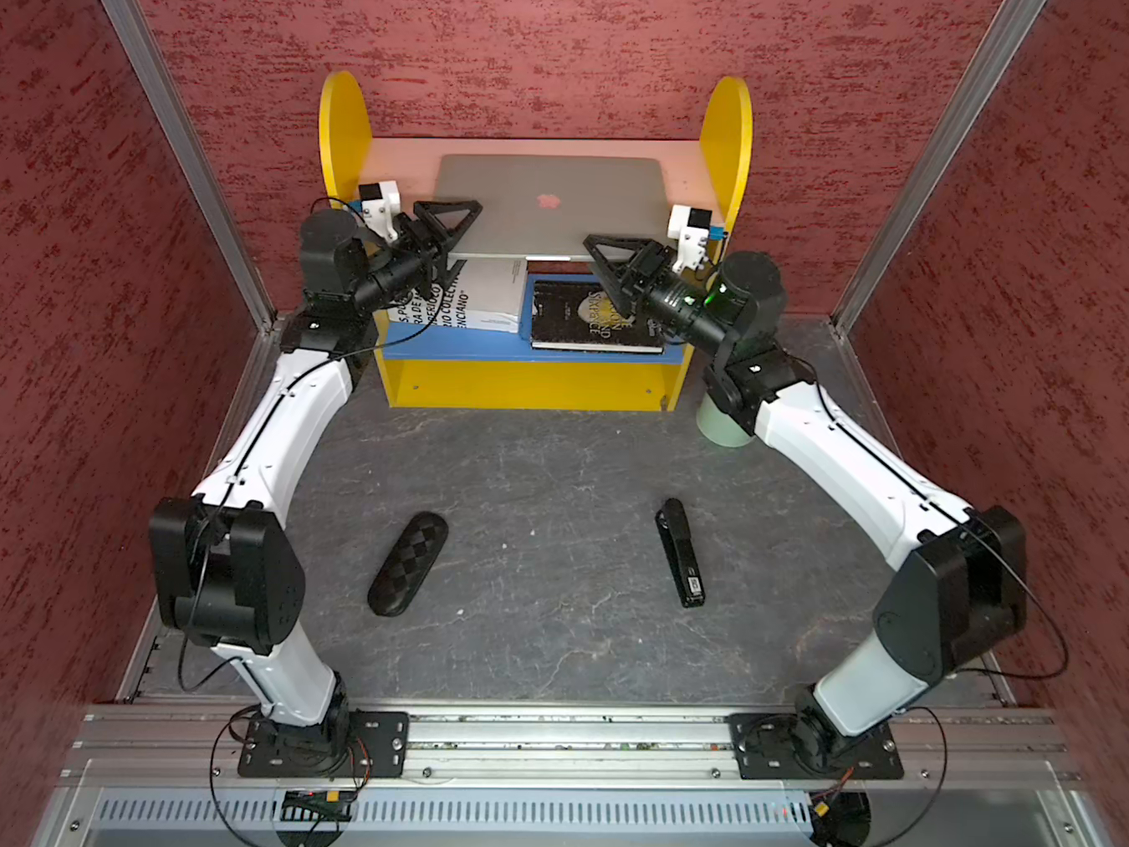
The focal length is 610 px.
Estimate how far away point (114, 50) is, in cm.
82.8
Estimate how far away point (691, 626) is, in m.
0.854
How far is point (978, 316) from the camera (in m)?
0.905
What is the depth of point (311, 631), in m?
0.847
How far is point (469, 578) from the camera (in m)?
0.897
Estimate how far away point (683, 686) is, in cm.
80.4
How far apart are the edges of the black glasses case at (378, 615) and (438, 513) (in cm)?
16.5
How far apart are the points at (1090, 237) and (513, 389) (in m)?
0.818
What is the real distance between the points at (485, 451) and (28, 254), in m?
0.661
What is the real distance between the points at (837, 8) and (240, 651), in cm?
103.3
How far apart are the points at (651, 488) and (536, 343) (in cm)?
30.5
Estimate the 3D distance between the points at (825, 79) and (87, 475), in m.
1.159
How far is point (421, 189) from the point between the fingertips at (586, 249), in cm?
25.4
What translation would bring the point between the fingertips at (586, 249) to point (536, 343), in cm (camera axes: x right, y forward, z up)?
-5.6, 25.9, -9.9
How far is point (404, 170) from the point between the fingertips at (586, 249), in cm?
30.5
